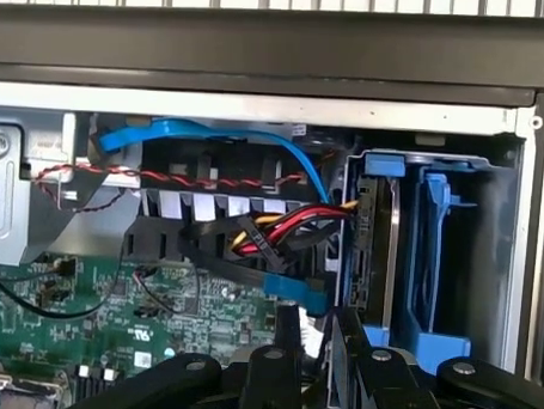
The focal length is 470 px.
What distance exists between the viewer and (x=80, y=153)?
0.218m

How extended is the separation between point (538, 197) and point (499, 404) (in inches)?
4.41

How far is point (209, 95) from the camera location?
0.631ft

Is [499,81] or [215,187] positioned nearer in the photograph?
[499,81]

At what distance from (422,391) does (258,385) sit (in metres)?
0.032

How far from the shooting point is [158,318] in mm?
362

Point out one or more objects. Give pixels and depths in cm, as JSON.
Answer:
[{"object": "blue caddies", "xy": [425, 260], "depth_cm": 23.2}, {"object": "disk", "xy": [379, 254], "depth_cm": 20.5}]

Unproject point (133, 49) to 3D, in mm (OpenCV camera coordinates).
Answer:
(-58, -65, 195)

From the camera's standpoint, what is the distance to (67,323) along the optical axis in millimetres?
374

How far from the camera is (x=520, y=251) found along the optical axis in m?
0.180

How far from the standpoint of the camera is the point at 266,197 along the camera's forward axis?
0.844ft

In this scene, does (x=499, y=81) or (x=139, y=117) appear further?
(x=139, y=117)

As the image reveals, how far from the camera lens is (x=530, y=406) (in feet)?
0.287

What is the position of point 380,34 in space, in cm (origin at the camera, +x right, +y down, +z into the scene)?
(4.2, -6.6, 18.0)

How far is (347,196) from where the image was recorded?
0.670 feet

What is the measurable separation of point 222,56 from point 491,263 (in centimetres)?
15.3

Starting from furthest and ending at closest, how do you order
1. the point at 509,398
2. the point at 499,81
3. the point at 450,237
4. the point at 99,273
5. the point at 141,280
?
the point at 99,273 > the point at 141,280 > the point at 450,237 > the point at 499,81 > the point at 509,398

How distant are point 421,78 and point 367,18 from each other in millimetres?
32
